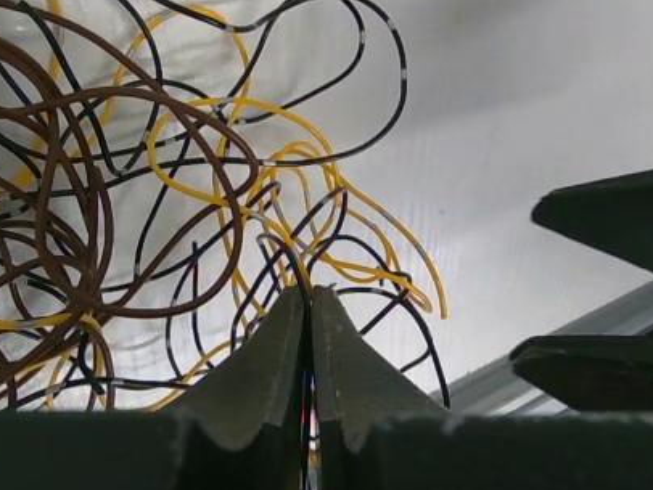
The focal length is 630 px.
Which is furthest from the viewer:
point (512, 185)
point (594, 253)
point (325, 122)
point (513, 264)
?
point (594, 253)

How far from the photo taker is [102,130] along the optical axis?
15.9 centimetres

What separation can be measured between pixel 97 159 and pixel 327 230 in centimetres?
8.6

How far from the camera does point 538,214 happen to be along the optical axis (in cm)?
19.2

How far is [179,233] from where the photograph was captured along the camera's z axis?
0.180 metres

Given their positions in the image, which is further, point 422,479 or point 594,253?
point 594,253

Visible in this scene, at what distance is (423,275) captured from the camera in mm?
265

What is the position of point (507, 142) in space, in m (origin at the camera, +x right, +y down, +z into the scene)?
(0.072, -0.041, 0.254)

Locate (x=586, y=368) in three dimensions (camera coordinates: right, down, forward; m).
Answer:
(0.060, 0.029, 0.148)

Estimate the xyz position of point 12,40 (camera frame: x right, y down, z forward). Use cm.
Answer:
(-7.3, -4.7, 13.8)

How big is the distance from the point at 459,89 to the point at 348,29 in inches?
2.22

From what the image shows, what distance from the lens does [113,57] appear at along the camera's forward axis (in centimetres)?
14.7

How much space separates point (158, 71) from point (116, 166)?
28 millimetres

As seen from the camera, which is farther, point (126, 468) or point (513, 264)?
point (513, 264)

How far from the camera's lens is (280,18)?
0.173m

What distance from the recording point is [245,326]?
22.0 centimetres

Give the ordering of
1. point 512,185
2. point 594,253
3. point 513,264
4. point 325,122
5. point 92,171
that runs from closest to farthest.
point 92,171 < point 325,122 < point 512,185 < point 513,264 < point 594,253

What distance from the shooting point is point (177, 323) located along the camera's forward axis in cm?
20.4

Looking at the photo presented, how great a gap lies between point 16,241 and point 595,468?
156mm

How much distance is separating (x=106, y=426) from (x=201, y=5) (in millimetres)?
147

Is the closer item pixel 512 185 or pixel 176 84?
pixel 176 84

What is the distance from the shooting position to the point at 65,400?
0.621 feet

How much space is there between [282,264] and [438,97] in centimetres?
8.1
